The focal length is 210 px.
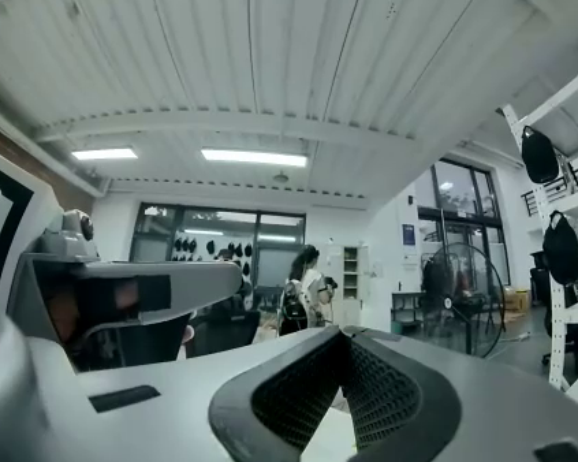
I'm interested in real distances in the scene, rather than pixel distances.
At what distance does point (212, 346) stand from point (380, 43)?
226.7cm

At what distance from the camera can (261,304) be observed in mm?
3742

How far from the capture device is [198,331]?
0.95 m

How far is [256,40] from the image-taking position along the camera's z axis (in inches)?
50.39

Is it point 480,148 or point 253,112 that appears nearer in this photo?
point 253,112

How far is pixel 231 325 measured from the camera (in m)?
1.08

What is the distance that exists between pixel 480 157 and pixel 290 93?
634.4 cm

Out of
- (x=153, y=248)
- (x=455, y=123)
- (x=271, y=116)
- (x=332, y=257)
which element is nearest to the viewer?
(x=455, y=123)

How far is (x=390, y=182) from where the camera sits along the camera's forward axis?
113.97 inches

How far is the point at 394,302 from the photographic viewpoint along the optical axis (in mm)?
3230

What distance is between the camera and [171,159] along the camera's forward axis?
3.11m

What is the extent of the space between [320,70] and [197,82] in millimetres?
1172

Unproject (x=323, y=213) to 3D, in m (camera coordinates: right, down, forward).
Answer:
(0.640, -0.326, 3.871)

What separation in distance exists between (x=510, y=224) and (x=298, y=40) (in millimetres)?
7056

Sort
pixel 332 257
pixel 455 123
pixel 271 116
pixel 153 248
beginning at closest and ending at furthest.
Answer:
pixel 455 123 → pixel 271 116 → pixel 332 257 → pixel 153 248

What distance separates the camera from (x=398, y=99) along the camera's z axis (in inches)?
61.52

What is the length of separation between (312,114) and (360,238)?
2.48 metres

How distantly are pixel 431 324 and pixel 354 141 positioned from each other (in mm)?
3562

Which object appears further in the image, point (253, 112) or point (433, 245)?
point (433, 245)

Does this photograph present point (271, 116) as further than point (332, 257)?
No

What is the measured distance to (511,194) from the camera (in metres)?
4.06

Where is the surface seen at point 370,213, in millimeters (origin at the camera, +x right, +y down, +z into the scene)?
(1613, -341, 3841)

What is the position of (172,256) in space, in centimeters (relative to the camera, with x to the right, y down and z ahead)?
(-225.3, 48.2, 391.0)
